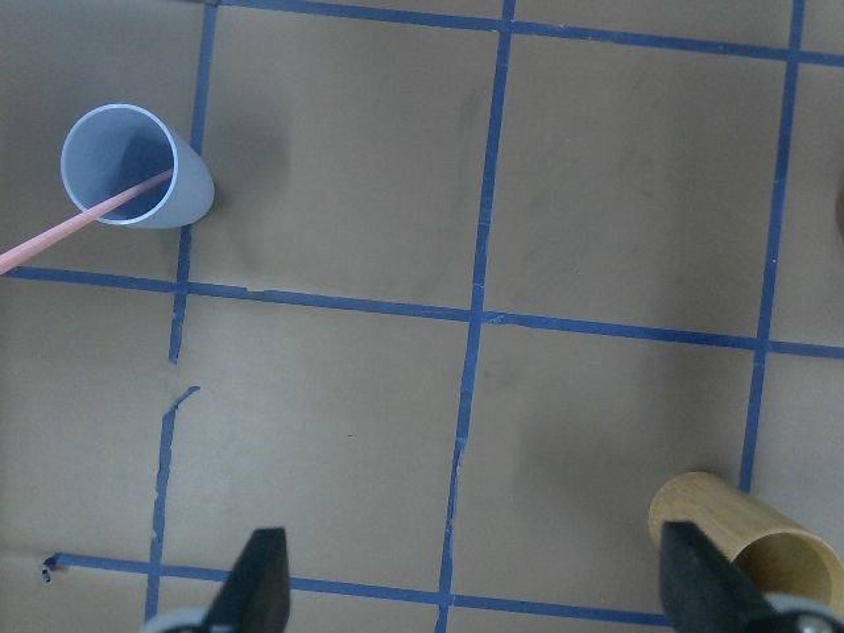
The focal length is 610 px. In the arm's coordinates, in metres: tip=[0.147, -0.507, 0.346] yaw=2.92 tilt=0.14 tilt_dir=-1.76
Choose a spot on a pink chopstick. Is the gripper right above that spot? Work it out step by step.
Pink chopstick: pixel (79, 222)
Spot straight below the gripper: (443, 400)
Gap right in the image ≈ -0.226 m
Gap up in the image ≈ 0.128 m
Image right, in the arm's axes = (cos(yaw), sin(yaw)) = (cos(2.92), sin(2.92)) = (-0.976, 0.220)
Image up, in the arm's axes = (-sin(yaw), cos(yaw)) = (-0.220, -0.976)
Move = gap right * image right + gap up * image up = -0.226 * (-0.976, 0.220) + 0.128 * (-0.220, -0.976) = (0.192, -0.175) m
Target = tip + move = (0.147, -0.507) + (0.192, -0.175) = (0.339, -0.682) m
Distance to move = sqrt(0.192^2 + (-0.175)^2) = 0.260 m
Lined up (within 0.02 m)? 0.260 >= 0.02, so no
